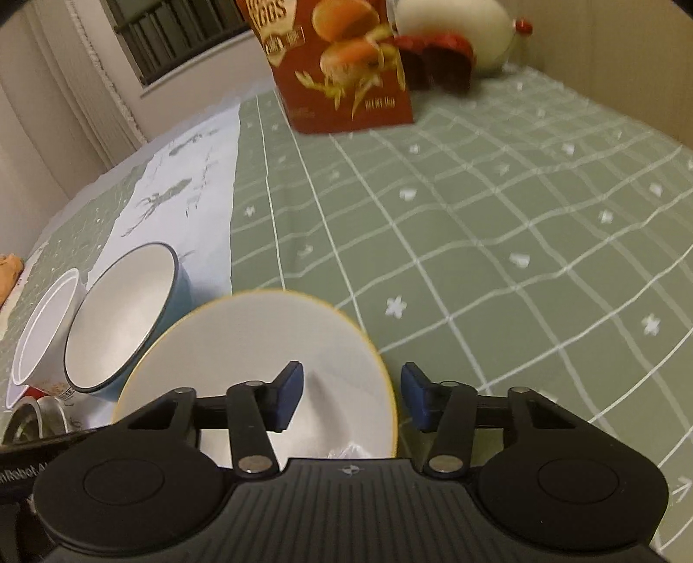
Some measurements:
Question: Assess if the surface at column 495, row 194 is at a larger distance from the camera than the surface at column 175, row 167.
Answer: Nope.

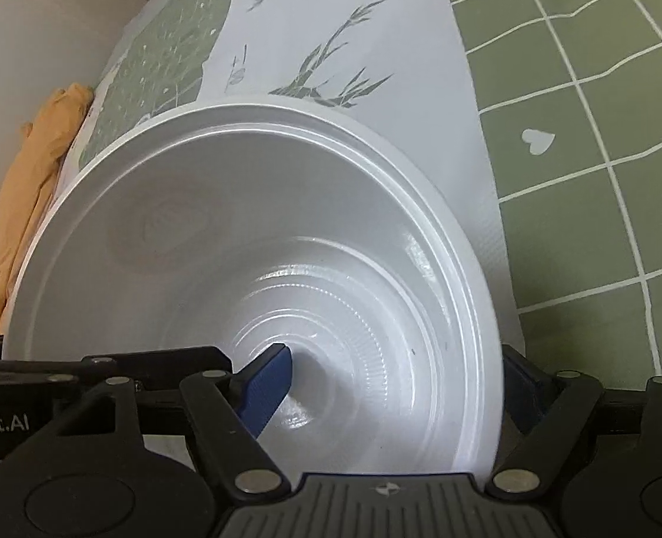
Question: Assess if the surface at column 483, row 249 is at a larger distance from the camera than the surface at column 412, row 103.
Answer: Nope.

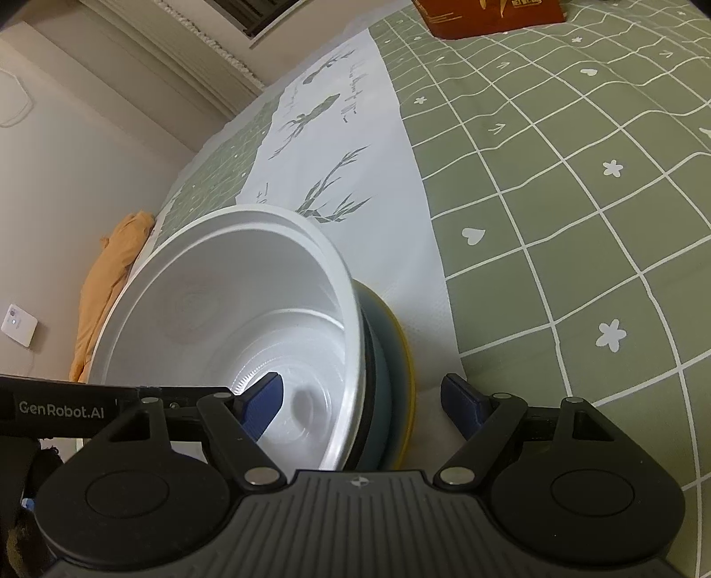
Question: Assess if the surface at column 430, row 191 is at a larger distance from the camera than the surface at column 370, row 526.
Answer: Yep.

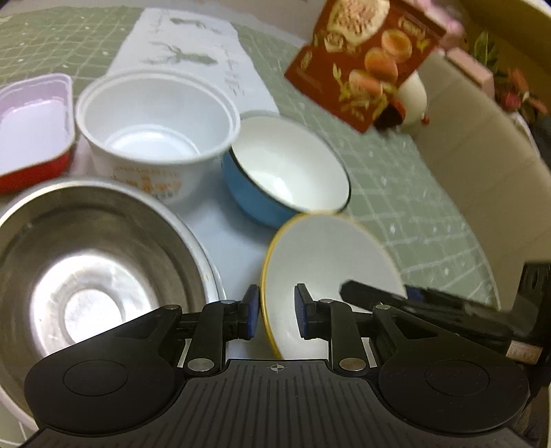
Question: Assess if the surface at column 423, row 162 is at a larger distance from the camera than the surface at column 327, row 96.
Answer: Yep.

